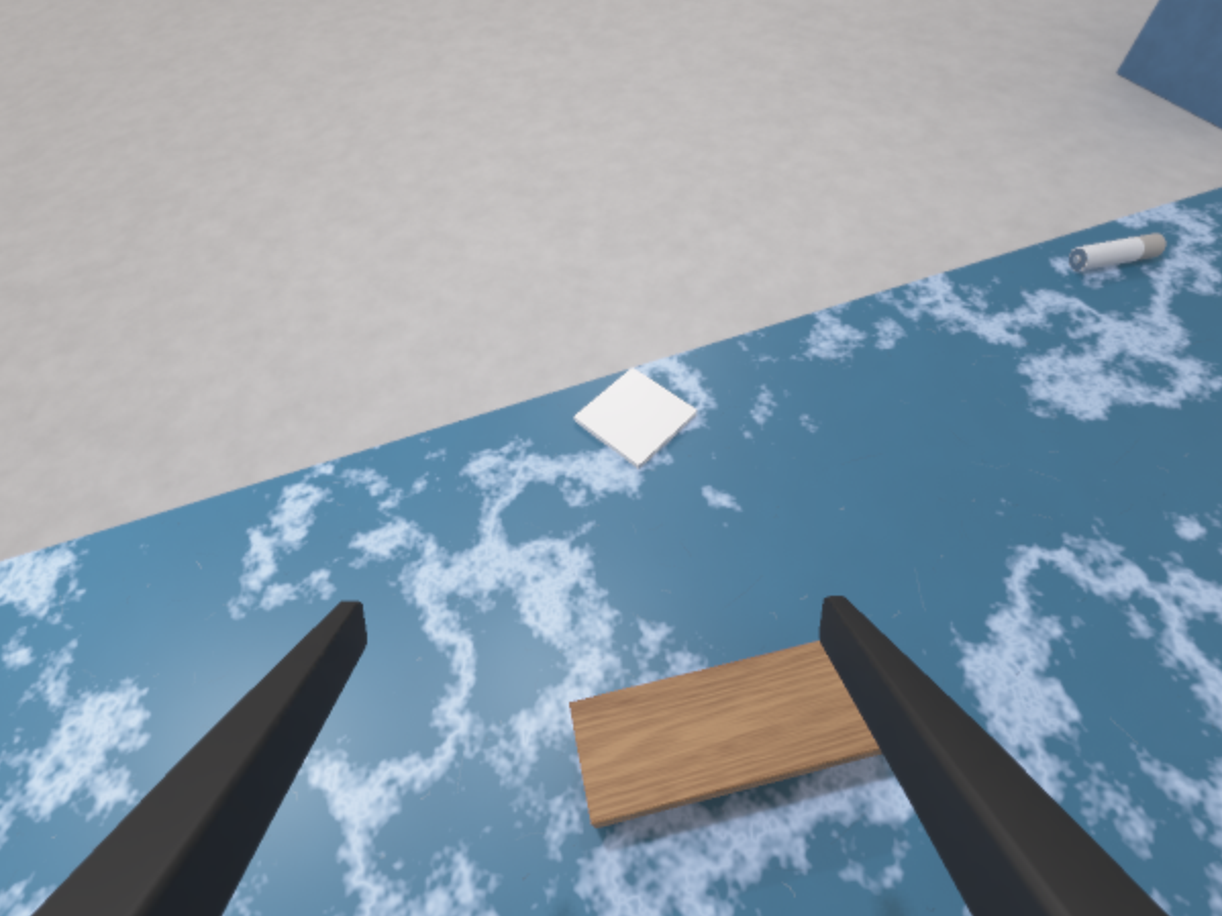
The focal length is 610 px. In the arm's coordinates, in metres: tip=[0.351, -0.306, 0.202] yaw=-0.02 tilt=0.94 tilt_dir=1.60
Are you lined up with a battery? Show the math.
Battery: pixel (1116, 251)
Where the gripper would land if lowered straight down: (618, 737)
Offset right in the image ≈ 0.308 m
Offset up in the image ≈ 0.263 m
Image right, in the arm's axes = (cos(yaw), sin(yaw)) = (cos(-0.02), sin(-0.02)) = (1.000, -0.020)
Image up, in the arm's axes = (-sin(yaw), cos(yaw)) = (0.020, 1.000)
Move = offset right × image right + offset up × image up = 0.308 × (1.000, -0.020) + 0.263 × (0.020, 1.000) = (0.313, 0.257) m
New position = tip + move = (0.351, -0.306) + (0.313, 0.257) = (0.664, -0.049) m
Length of the move = √(0.313² + 0.257²) = 0.405 m
Lined up (within 0.02 m)? 0.405 ≥ 0.02, so no
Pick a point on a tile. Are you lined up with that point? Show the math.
Tile: pixel (635, 417)
Where the gripper would land if lowered straight down: (618, 737)
Offset right in the image ≈ 0.014 m
Offset up in the image ≈ 0.163 m
Image right, in the arm's axes = (cos(yaw), sin(yaw)) = (cos(-0.02), sin(-0.02)) = (1.000, -0.020)
Image up, in the arm's axes = (-sin(yaw), cos(yaw)) = (0.020, 1.000)
Move = offset right × image right + offset up × image up = 0.014 × (1.000, -0.020) + 0.163 × (0.020, 1.000) = (0.017, 0.163) m
New position = tip + move = (0.351, -0.306) + (0.017, 0.163) = (0.368, -0.143) m
Length of the move = √(0.017² + 0.163²) = 0.164 m
Lined up (within 0.02 m)? 0.164 ≥ 0.02, so no
